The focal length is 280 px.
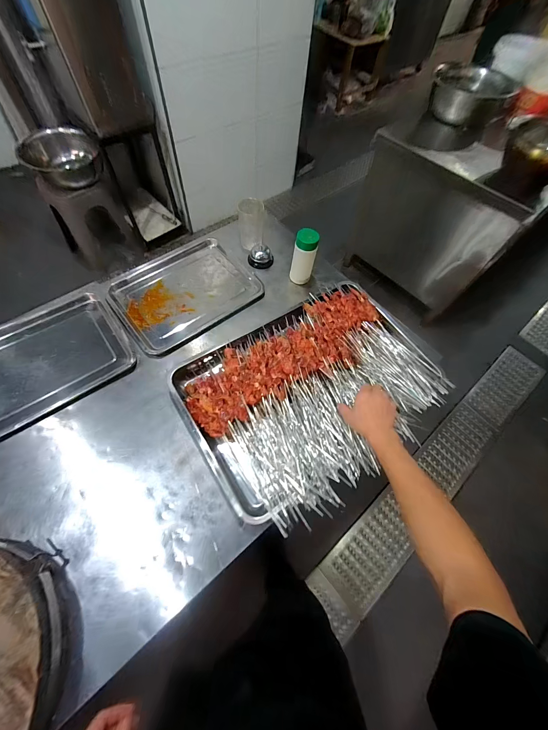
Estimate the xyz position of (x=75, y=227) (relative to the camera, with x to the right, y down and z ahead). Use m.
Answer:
(-1.174, -0.815, 1.680)

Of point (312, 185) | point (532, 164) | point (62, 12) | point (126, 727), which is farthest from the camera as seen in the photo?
point (312, 185)

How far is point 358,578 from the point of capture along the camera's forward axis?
1171 millimetres

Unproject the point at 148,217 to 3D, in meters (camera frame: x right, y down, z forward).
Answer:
(-0.824, -0.973, 1.874)

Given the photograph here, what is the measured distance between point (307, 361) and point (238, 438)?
0.232m

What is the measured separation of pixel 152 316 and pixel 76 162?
146.4 centimetres

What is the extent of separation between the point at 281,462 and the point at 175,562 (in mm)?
271

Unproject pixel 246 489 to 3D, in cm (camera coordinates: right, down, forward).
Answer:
(-5.8, 25.8, 59.0)

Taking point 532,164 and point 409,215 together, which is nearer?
point 532,164

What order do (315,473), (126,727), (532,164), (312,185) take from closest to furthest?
(126,727), (315,473), (532,164), (312,185)

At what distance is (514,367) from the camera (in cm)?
155.7

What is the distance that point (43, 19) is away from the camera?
1101 mm

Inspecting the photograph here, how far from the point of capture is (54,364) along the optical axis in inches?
27.11

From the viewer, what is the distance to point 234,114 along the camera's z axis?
165.4 cm

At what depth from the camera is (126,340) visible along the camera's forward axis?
72.6cm

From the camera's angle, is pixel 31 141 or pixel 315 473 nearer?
pixel 315 473

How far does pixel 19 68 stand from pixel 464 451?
125.09 inches

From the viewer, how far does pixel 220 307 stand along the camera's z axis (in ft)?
2.661

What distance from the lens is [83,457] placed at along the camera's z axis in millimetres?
597

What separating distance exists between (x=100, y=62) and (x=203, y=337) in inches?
59.32

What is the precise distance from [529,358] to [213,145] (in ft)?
7.198

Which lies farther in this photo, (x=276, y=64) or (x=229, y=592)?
(x=276, y=64)

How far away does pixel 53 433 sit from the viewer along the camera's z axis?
0.608 metres
